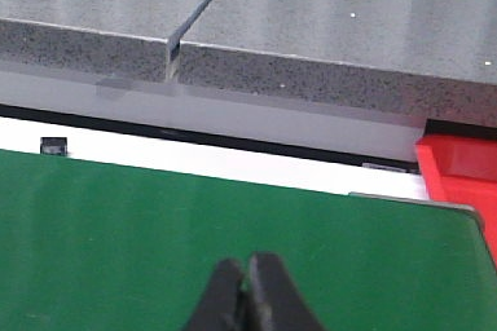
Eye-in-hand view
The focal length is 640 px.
Question: Along the gripper's axis, how far is the green conveyor belt at (x=38, y=250) ahead of the jaws?
Answer: About 6.6 inches.

Question: Say whether the green conveyor belt at (x=38, y=250) is left of the gripper. (yes/no)
Answer: Yes.

